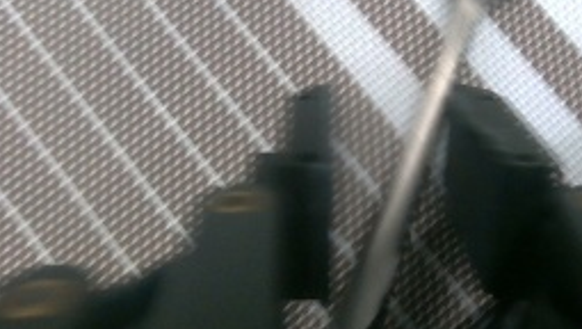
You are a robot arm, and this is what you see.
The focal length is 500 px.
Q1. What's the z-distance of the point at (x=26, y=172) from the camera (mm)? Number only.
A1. 116

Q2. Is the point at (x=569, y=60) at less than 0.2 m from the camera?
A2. Yes

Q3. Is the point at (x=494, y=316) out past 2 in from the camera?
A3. Yes

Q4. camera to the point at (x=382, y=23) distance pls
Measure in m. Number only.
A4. 0.112

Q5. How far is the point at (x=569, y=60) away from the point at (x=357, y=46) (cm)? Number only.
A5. 4.9

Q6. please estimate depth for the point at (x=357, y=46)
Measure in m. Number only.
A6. 0.112

